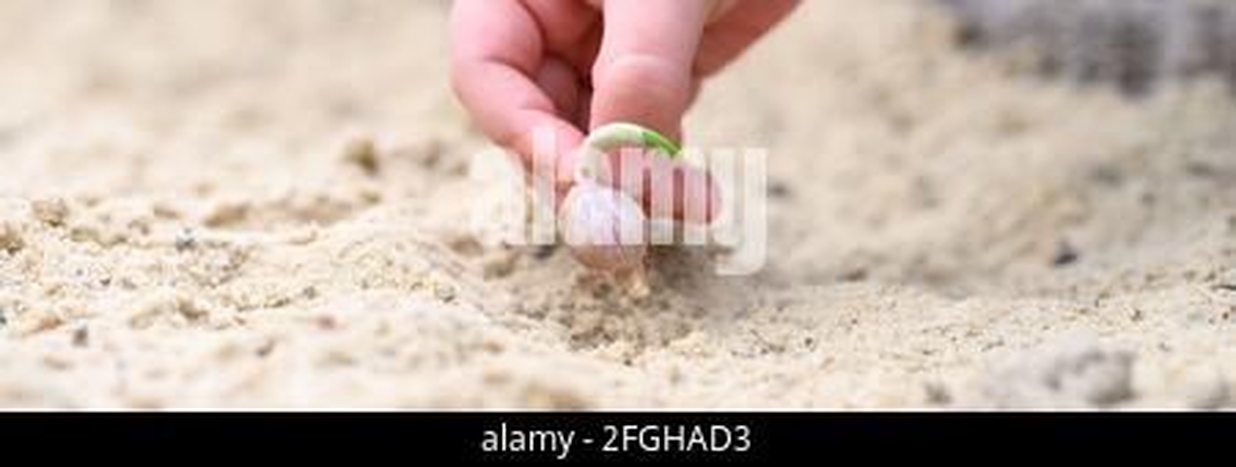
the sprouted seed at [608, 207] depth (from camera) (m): 0.378
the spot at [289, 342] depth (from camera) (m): 0.338
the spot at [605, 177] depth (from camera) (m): 0.382
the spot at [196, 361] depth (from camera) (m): 0.336
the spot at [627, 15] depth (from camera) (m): 0.387
